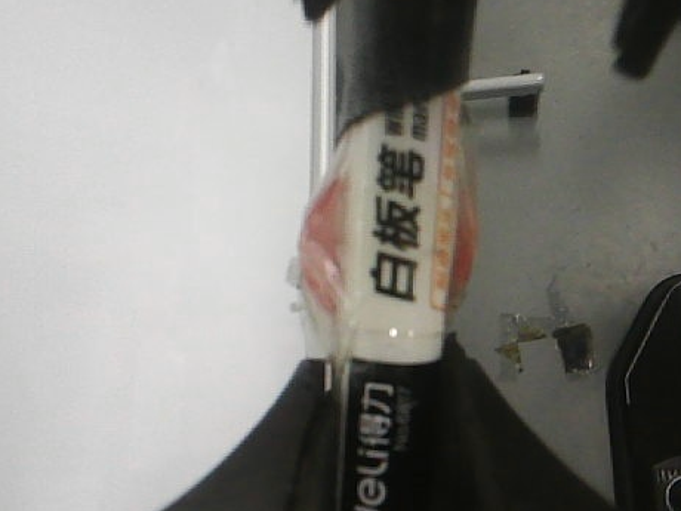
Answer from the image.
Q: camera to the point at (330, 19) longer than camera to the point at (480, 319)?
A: Nope.
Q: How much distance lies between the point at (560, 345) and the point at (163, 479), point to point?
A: 74.5 centimeters.
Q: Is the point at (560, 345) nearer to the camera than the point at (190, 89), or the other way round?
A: The point at (190, 89).
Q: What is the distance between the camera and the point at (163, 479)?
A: 34.0 centimeters.
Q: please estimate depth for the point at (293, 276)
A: 41.7 centimeters.
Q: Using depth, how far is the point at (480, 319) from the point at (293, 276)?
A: 64.8 centimeters.
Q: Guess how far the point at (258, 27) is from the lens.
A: 43.8 centimeters.
